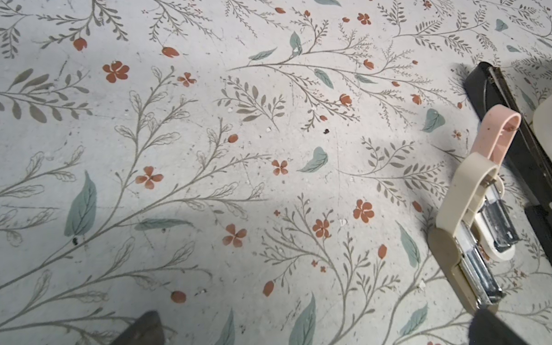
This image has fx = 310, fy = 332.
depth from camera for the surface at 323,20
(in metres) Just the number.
0.296
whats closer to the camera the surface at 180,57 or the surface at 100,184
surface at 100,184
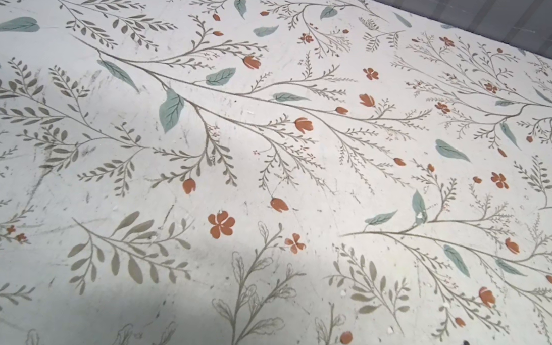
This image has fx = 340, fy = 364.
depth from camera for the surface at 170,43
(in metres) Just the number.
0.284
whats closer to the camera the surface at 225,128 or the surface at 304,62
surface at 225,128
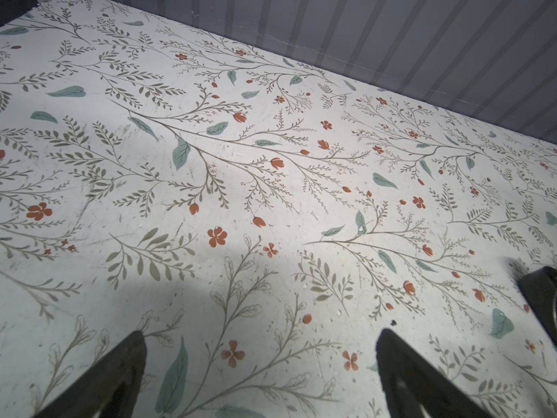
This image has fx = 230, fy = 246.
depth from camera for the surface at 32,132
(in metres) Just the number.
0.186
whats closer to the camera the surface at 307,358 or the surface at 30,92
surface at 307,358
